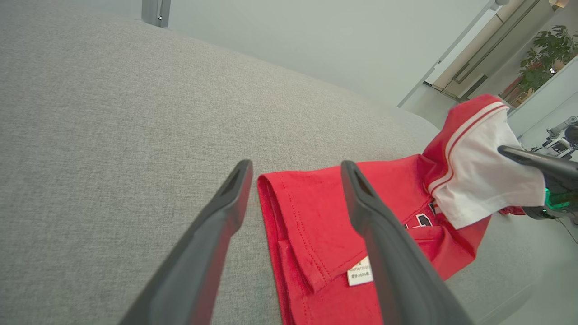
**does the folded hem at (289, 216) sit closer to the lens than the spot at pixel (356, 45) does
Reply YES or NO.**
YES

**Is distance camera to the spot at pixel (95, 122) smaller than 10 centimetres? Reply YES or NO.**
NO

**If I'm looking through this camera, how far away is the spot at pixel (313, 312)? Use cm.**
15.4 centimetres or so.

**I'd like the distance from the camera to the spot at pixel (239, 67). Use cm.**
The spot at pixel (239, 67) sits about 33.2 centimetres away.

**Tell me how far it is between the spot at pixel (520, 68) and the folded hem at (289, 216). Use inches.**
Roughly 185.4 inches.

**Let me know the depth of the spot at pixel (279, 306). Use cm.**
I'd estimate 15.5 centimetres.

